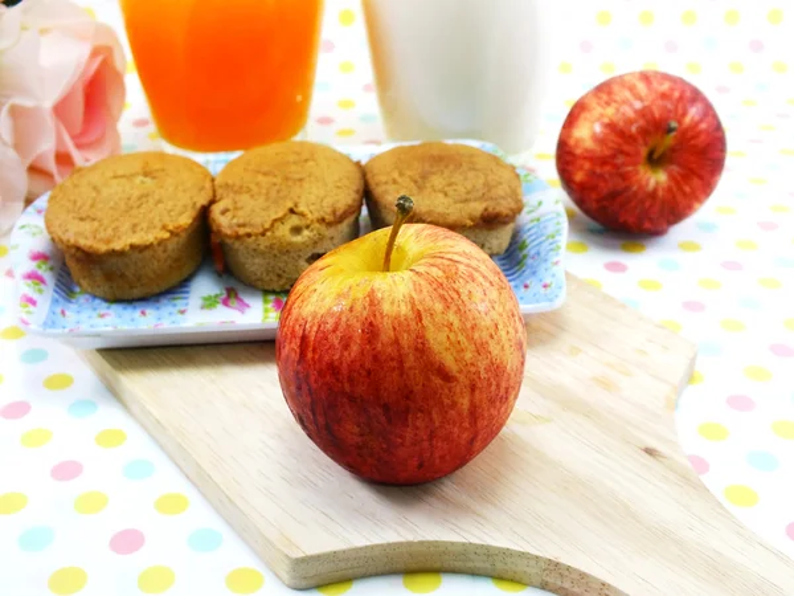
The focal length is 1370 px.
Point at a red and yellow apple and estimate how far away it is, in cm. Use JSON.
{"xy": [402, 352], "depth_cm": 37.2}
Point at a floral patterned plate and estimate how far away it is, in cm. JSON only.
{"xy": [237, 299], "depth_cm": 47.8}
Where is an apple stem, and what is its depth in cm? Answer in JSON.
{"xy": [396, 228], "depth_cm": 38.2}
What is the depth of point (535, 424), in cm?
42.5
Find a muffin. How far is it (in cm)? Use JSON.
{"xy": [131, 223], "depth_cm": 46.8}
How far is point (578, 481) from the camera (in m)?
0.405
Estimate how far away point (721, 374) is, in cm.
46.4
